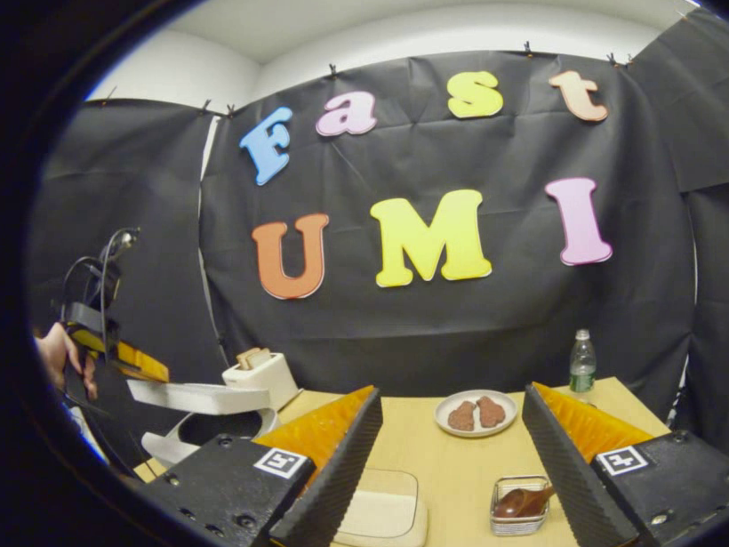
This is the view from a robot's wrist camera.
Q1. Find the depth of the spot at pixel (496, 337).
A1. 77.3 centimeters.

Q2. Find the distance between the spot at pixel (350, 290) and the spot at pixel (275, 401).
A2. 47.9 centimeters.

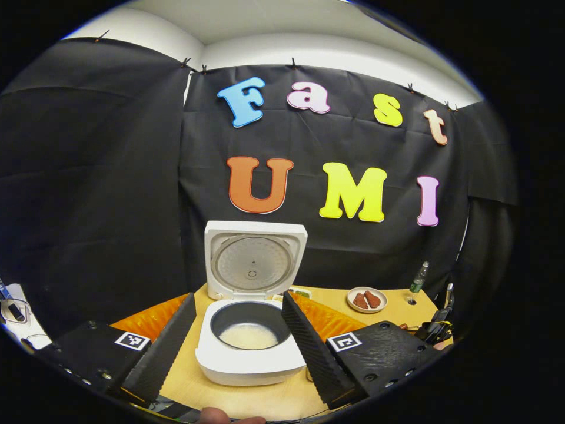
Q3. Find the depth of the spot at pixel (366, 141).
A3. 79.3 centimeters.

Q4. Find the distance between the spot at pixel (374, 221) and the spot at pixel (246, 262).
A4. 67.5 centimeters.

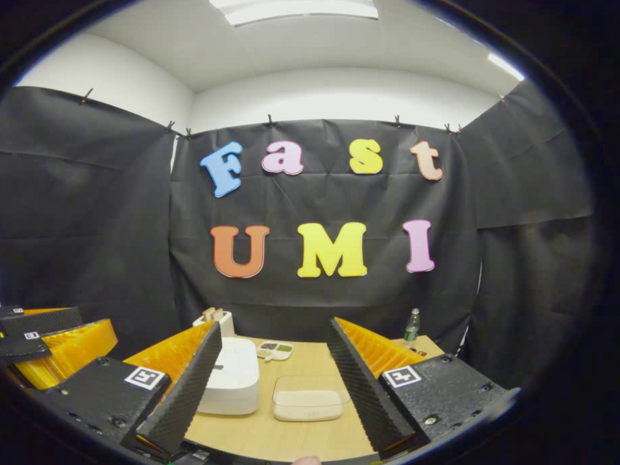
Q5. Find the depth of the spot at pixel (211, 262).
A5. 104.2 centimeters.

Q6. Find the distance between the spot at pixel (357, 95) and the spot at pixel (323, 277).
A6. 176.7 centimeters.

